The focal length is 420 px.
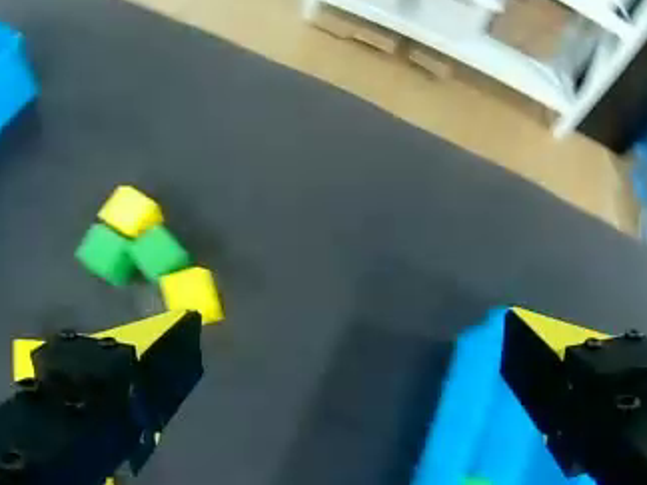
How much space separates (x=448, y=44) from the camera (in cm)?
132.0

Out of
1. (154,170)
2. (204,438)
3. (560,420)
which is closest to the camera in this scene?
(560,420)

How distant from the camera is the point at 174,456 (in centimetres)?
24.8

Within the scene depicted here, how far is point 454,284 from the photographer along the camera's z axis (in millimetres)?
330

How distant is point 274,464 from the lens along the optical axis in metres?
0.257

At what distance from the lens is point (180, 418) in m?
0.260

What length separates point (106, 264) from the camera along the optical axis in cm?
26.6

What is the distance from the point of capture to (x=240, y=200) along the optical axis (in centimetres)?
33.4

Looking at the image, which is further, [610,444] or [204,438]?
[204,438]

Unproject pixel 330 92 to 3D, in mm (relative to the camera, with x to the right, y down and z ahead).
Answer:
(5, -146, 394)

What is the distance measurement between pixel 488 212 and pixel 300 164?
174mm

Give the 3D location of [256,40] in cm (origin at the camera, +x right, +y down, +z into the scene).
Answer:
(-25.6, -71.6, 139.0)

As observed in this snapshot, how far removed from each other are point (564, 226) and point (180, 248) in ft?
1.137

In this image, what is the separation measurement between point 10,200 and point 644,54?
167.9 centimetres

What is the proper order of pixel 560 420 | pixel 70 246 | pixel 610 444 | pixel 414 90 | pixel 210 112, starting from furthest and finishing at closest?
pixel 414 90 → pixel 210 112 → pixel 70 246 → pixel 560 420 → pixel 610 444

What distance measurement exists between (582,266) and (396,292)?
0.195 metres

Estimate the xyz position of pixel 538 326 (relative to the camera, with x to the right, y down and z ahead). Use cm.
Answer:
(5.2, 2.3, 9.4)

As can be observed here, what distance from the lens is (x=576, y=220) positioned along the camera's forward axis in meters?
0.376

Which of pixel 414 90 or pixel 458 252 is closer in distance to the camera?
pixel 458 252

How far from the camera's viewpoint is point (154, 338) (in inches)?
3.27

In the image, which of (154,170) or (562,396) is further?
(154,170)

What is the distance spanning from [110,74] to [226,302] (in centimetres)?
26.1

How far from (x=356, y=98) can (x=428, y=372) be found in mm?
263
